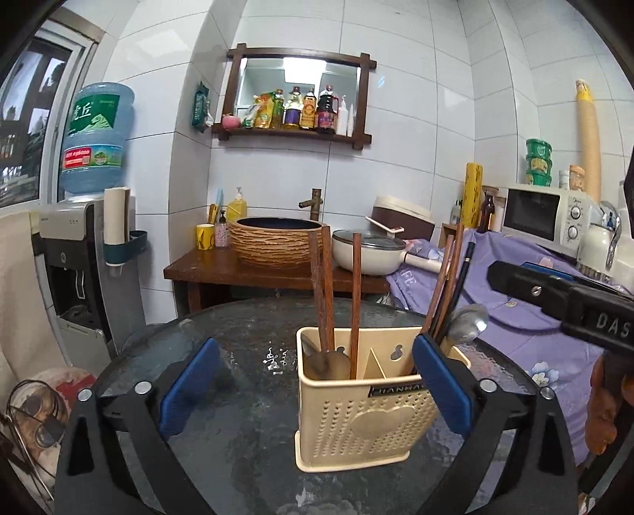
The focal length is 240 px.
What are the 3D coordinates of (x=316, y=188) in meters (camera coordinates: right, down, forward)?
(-0.001, -0.358, 1.084)

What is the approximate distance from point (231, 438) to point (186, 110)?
1004 millimetres

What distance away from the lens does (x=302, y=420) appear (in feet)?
0.54

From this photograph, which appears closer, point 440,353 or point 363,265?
point 440,353

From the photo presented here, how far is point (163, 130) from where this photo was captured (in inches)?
25.40

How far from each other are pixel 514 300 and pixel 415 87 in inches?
47.41

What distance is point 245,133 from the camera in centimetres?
100.4

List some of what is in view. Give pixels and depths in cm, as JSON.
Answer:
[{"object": "spoons", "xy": [468, 324], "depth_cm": 19.1}]

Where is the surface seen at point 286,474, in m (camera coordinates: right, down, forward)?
(-0.033, 0.226, 0.190)

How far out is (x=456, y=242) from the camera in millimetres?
223

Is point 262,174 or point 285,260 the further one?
point 262,174

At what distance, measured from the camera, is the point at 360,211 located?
1214 mm

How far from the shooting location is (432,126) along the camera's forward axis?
1096 millimetres

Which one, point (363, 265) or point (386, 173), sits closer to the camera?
point (363, 265)

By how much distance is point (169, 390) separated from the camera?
0.225 ft

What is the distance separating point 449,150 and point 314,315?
125.3 centimetres

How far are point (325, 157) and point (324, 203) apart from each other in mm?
236

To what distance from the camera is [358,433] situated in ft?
0.57
